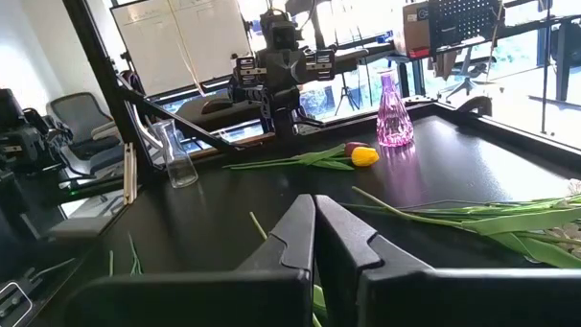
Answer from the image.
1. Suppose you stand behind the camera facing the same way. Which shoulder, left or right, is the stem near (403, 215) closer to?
Right
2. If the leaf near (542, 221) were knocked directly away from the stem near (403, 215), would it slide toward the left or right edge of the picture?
Right
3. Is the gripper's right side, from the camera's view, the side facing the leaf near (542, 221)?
Yes
